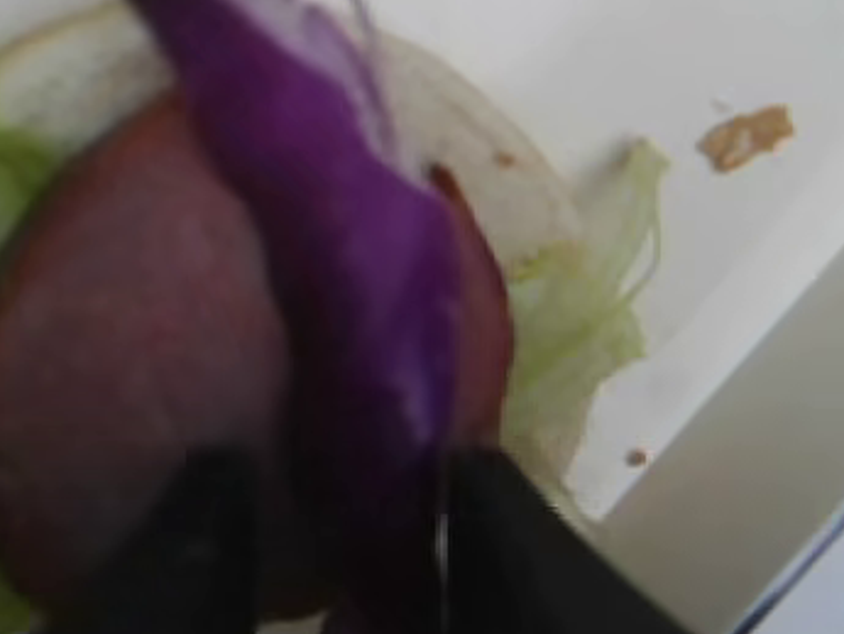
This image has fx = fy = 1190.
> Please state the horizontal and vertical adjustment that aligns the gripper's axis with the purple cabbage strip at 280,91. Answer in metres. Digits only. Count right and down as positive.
(-0.007, -0.045)
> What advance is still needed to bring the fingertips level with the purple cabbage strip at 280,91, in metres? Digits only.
0.005
